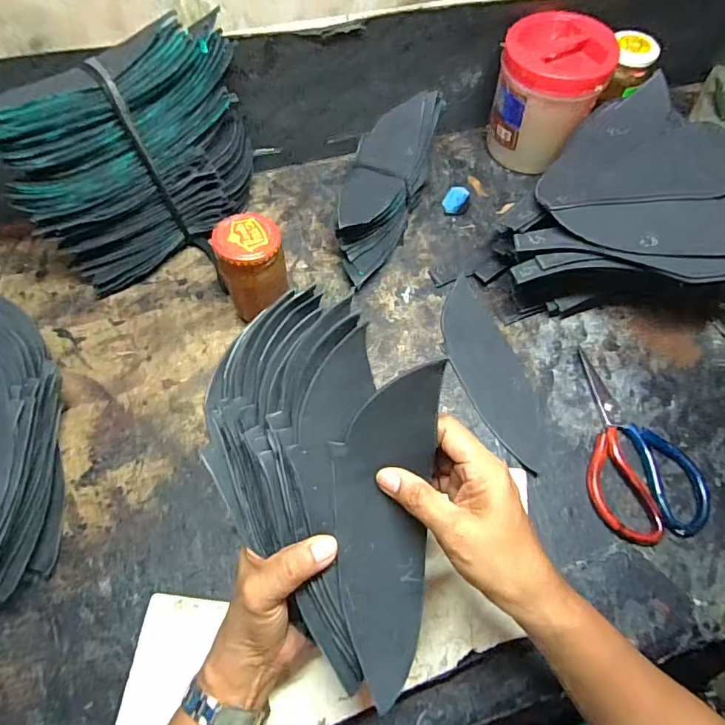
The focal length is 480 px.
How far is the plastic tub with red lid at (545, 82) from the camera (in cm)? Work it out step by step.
Edges: (541, 11), (541, 173)
Physical size ≈ 19.6 cm
Size in pixels = 173 − 11 = 162 px
Distance = focal length × physical size ÷ size in pixels = 480 × 19.6 ÷ 162 = 58.1 cm
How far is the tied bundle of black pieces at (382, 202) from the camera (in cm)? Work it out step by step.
Edges: (436, 90), (352, 286)
Physical size ≈ 24.6 cm
Size in pixels = √((436 − 352)² + (286 − 90)²) = 213 px
Distance = focal length × physical size ÷ size in pixels = 480 × 24.6 ÷ 213 = 55.4 cm
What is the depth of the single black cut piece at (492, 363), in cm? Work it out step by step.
Edges: (447, 296), (542, 462)
Physical size ≈ 19.7 cm
Size in pixels = √((542 − 447)² + (462 − 296)²) = 191 px
Distance = focal length × physical size ÷ size in pixels = 480 × 19.7 ÷ 191 = 49.5 cm
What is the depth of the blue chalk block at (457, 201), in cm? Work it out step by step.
Edges: (455, 186), (455, 215)
Physical size ≈ 3.6 cm
Size in pixels = 215 − 186 = 29 px
Distance = focal length × physical size ÷ size in pixels = 480 × 3.6 ÷ 29 = 59.6 cm
